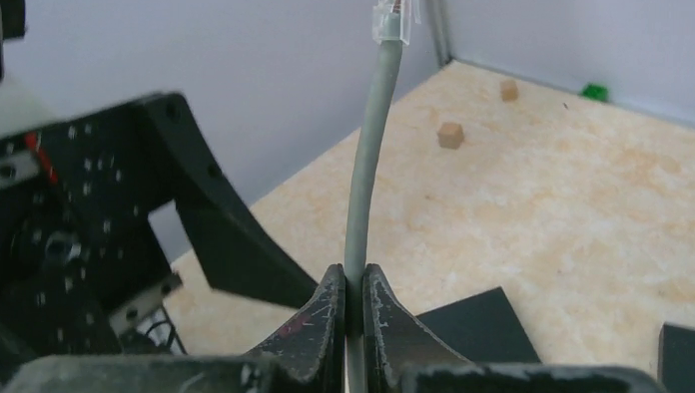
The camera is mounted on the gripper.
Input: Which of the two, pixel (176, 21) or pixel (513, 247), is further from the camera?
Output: pixel (176, 21)
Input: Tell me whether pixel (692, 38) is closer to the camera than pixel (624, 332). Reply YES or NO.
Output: NO.
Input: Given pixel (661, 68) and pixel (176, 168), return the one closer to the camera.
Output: pixel (176, 168)
